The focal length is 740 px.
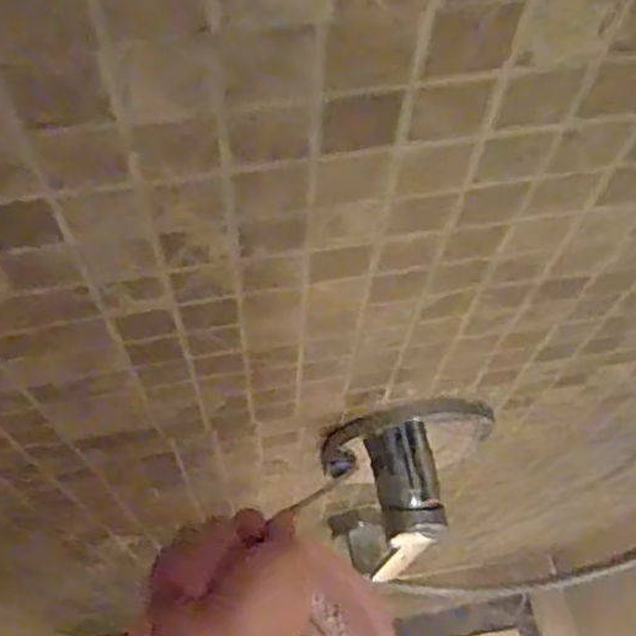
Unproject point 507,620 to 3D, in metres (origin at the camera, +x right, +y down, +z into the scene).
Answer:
(0.348, 0.560, 1.386)

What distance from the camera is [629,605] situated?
4.199 ft

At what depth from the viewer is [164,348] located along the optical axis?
343 mm

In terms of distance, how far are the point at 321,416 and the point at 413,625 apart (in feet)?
3.350

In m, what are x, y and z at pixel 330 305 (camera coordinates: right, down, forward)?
(0.005, -0.006, 0.336)

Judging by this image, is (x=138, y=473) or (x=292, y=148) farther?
(x=138, y=473)

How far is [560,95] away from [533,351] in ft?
0.741

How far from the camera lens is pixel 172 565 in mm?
417

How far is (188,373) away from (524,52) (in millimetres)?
229

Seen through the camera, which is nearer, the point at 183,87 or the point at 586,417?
the point at 183,87

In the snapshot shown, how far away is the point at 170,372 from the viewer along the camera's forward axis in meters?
0.369

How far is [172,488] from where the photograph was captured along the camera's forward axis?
551 mm

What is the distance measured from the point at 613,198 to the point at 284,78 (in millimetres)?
155

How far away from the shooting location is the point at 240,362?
14.66 inches

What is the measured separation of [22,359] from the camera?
1.076 ft

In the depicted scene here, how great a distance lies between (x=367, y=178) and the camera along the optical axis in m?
0.251

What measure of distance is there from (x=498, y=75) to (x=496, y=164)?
4.4 centimetres

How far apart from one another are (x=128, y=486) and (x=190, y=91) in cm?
38.5

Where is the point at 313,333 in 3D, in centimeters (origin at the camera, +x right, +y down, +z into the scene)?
(-0.3, 0.8, 36.0)

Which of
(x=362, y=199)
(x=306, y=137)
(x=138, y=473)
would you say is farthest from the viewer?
(x=138, y=473)

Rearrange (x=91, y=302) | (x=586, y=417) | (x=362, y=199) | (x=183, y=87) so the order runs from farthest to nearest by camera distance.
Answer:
(x=586, y=417)
(x=91, y=302)
(x=362, y=199)
(x=183, y=87)

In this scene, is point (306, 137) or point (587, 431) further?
point (587, 431)

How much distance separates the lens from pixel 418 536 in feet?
1.827
